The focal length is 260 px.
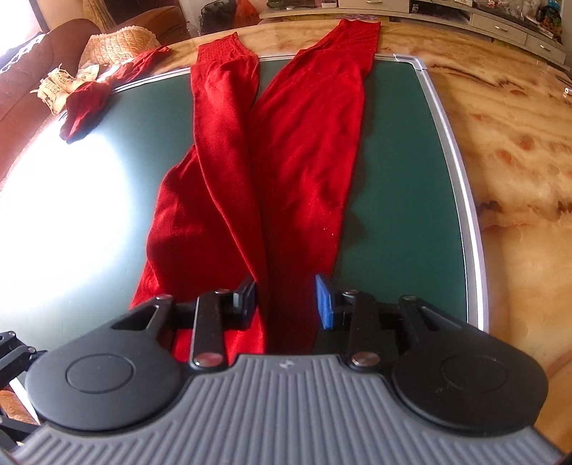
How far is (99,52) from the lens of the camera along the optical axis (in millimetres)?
1001

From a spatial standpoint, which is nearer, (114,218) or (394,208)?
(394,208)

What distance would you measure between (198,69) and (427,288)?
474 millimetres

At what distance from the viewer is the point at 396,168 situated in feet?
0.73

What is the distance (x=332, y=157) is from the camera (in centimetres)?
23.4

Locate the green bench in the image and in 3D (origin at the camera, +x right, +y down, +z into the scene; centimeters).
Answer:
(393,179), at (9.1, -3.4, 21.6)

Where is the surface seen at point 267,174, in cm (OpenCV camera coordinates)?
(-1.8, -4.0, 23.5)

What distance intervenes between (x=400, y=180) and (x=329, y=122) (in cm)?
9.7

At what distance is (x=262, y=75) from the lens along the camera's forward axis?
35.1 cm

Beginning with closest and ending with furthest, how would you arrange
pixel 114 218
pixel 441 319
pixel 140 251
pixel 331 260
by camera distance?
pixel 441 319 < pixel 331 260 < pixel 140 251 < pixel 114 218

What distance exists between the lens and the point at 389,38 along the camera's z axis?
16.42 inches

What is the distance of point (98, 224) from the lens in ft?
0.81

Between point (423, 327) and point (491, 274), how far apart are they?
0.16m

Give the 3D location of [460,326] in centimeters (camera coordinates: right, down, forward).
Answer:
(5.3, 3.3, 6.5)

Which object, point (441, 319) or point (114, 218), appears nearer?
point (441, 319)

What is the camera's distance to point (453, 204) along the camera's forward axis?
0.19m

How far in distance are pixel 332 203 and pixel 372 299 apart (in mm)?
125

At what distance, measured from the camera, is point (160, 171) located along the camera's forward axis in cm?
27.1
